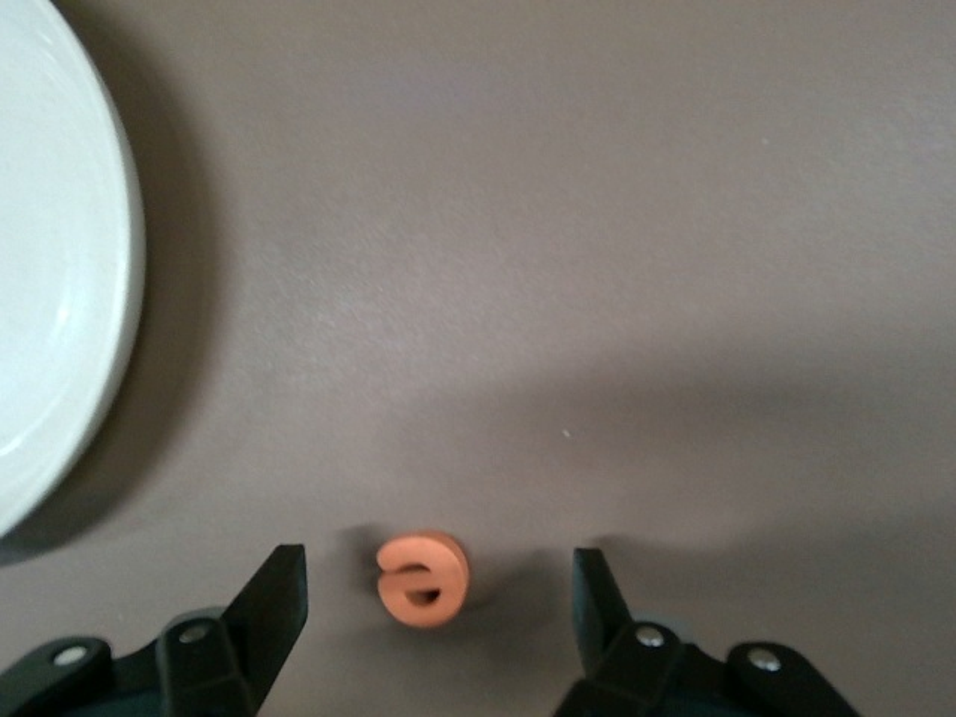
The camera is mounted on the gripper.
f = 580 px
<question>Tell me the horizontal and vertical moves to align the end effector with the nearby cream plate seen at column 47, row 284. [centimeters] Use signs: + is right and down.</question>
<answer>[-12.5, -8.1]</answer>
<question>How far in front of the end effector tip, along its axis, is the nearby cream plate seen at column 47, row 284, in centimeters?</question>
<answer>2.6</answer>
